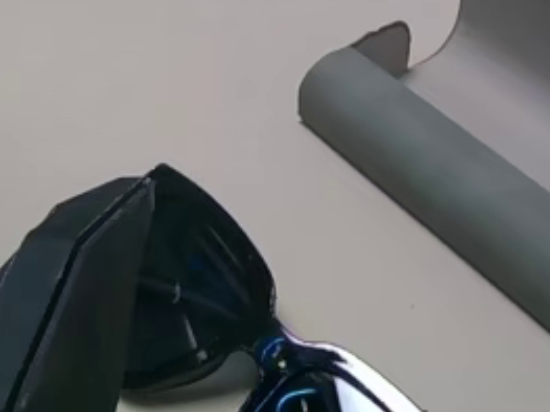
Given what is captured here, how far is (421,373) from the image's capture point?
0.227 m

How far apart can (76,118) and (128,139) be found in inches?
0.85

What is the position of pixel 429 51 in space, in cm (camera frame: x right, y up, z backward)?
(6.4, 6.4, -33.5)

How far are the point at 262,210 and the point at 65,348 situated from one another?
17.3cm

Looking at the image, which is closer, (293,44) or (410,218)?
(410,218)

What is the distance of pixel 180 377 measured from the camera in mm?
212

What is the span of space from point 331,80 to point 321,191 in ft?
0.127

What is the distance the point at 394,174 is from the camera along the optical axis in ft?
0.872

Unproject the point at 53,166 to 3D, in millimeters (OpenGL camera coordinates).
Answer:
(-72, 13, -268)

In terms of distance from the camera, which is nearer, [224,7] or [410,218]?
[410,218]

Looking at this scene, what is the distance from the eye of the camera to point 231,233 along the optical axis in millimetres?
230

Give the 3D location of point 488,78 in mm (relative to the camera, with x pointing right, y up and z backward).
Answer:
(83, 50, -317)

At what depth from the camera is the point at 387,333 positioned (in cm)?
23.6

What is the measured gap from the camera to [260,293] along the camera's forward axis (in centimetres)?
21.8

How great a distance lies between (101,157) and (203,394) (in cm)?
9.3

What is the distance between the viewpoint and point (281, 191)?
0.270 meters

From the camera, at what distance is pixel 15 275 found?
96mm

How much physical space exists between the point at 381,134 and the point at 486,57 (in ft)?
0.258

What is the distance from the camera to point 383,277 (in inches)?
9.82

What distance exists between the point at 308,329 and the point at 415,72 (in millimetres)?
131
